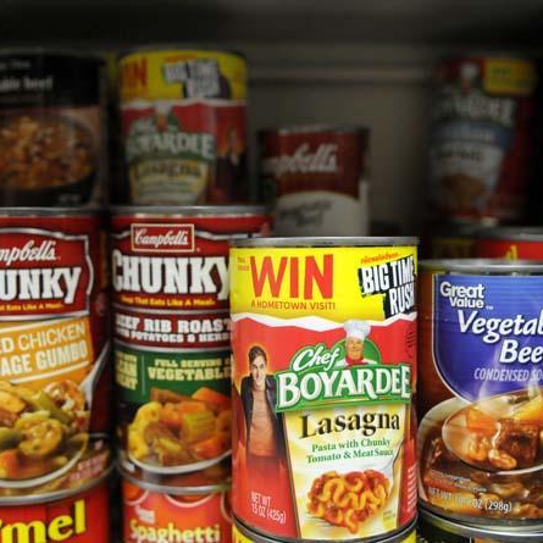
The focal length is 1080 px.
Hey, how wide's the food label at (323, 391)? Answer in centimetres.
around 7.1 centimetres
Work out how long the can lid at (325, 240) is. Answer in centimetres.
around 7.3 centimetres
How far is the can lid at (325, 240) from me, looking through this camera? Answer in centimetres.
around 42.4 centimetres
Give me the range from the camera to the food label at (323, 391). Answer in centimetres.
around 42.8 centimetres
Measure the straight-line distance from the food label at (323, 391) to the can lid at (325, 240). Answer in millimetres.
around 59 millimetres
